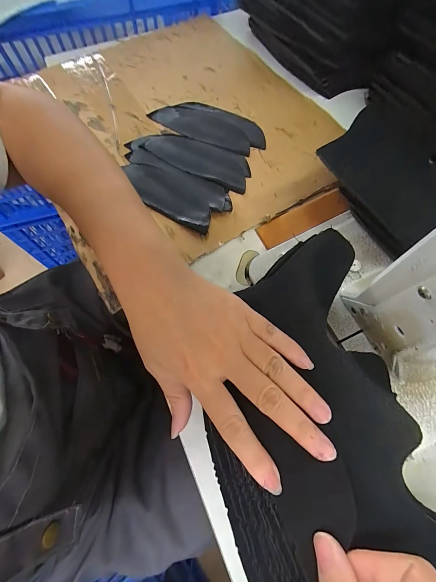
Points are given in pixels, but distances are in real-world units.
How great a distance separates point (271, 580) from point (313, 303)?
0.607 feet

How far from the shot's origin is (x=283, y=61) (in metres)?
0.40

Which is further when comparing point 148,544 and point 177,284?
point 148,544

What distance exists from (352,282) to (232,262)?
0.12 metres

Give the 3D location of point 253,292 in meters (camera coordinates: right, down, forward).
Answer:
(0.027, 0.001, 0.205)

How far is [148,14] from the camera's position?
433 mm

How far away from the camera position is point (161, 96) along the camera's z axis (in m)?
0.36

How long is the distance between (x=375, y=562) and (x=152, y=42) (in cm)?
58.6

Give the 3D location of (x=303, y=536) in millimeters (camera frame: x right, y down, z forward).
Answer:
(48, 137, 152)

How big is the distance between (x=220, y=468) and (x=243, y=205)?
0.25m

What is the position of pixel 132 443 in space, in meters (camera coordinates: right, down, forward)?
(-0.113, 0.202, 0.357)

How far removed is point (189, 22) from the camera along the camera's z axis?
1.408 feet

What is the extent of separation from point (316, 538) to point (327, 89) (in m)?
0.49

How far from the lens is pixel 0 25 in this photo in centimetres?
39.6

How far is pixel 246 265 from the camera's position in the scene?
285 millimetres

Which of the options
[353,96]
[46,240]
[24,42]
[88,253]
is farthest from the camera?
[46,240]

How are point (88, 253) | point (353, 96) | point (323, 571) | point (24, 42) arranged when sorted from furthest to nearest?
point (24, 42) > point (353, 96) > point (88, 253) > point (323, 571)

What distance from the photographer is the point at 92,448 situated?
346 mm

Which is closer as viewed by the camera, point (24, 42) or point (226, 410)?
point (226, 410)

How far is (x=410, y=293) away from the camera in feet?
0.52

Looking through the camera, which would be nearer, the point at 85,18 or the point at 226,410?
the point at 226,410

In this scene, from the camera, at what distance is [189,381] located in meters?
0.17

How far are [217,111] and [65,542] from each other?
0.47 meters
